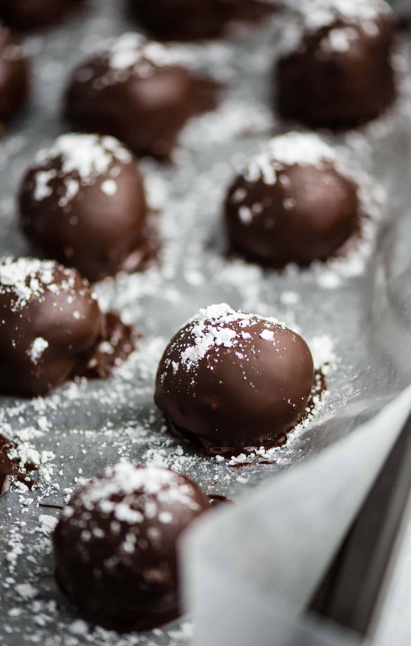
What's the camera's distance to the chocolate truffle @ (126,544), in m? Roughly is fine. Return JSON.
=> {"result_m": 0.19}
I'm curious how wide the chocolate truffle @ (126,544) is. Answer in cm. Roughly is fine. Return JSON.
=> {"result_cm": 3}
